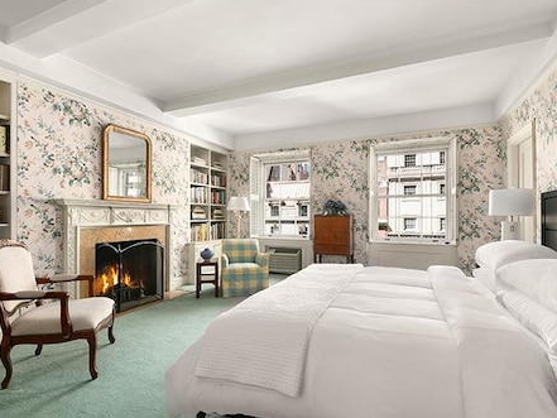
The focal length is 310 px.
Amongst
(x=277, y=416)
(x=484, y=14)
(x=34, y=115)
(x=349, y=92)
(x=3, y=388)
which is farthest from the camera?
(x=349, y=92)

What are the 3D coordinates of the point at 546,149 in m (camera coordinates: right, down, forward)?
(2.45, -0.54, 2.91)

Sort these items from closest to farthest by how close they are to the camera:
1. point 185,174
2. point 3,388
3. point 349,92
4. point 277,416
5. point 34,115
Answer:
point 277,416, point 3,388, point 34,115, point 349,92, point 185,174

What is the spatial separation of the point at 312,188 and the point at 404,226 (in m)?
1.69

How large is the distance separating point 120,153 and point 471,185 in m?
4.88

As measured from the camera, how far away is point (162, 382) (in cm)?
213

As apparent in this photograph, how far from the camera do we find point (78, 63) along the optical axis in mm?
3340

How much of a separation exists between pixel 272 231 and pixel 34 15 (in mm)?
4671

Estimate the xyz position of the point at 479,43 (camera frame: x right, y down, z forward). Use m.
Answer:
(1.73, -1.43, 2.76)

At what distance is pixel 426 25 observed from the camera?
264cm

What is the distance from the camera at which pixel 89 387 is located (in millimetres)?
2033

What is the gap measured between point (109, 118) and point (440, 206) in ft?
16.3

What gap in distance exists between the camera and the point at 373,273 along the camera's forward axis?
8.92 ft

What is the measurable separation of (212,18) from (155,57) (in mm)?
977

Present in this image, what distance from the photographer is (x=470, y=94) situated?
161 inches

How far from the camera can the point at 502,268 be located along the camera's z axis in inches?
75.6

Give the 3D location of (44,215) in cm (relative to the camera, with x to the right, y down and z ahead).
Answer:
(-237, 7, 315)

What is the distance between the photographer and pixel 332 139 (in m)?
5.45

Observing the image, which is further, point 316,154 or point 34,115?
point 316,154

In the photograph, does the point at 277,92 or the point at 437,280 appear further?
the point at 277,92

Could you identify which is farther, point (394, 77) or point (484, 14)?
point (394, 77)

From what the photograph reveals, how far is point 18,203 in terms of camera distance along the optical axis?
2919mm

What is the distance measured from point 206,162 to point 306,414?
16.1 ft
